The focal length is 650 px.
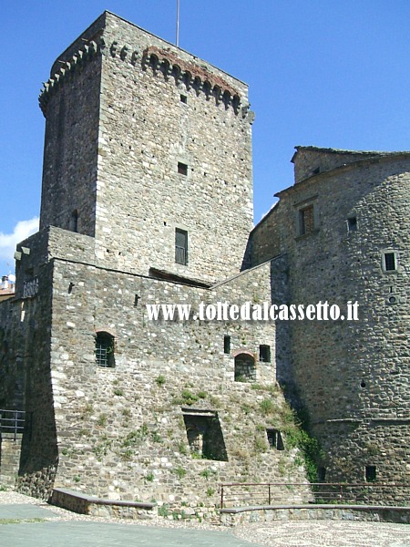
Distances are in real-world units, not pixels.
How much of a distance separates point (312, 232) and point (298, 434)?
7.58m

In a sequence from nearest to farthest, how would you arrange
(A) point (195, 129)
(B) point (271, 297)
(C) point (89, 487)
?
(C) point (89, 487), (B) point (271, 297), (A) point (195, 129)

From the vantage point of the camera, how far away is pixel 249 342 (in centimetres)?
2366

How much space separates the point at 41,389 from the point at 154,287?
5.05 metres

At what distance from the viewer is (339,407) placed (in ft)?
74.1

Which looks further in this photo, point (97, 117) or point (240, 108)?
point (240, 108)

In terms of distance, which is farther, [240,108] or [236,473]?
[240,108]

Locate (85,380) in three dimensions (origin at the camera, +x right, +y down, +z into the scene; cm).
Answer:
(-350, 313, 1897)

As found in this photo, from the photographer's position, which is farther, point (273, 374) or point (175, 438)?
point (273, 374)

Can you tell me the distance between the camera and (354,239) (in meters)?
23.6

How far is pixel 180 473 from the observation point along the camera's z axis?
19391 millimetres

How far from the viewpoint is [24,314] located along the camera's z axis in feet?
68.7

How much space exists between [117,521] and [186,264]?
551 inches

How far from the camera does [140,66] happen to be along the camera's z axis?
28.1 meters

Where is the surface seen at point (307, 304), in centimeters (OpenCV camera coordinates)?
(388, 119, 2459)

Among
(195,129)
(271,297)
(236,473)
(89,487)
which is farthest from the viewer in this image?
(195,129)

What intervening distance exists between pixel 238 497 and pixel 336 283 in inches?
330

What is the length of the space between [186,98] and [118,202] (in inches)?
276

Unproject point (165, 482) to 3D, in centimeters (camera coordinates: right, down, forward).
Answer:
(-116, 611, 1898)

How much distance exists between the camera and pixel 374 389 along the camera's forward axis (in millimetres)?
22016

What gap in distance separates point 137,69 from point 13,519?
19.9 metres

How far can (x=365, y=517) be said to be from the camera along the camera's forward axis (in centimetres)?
2031

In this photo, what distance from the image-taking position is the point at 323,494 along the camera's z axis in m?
21.9
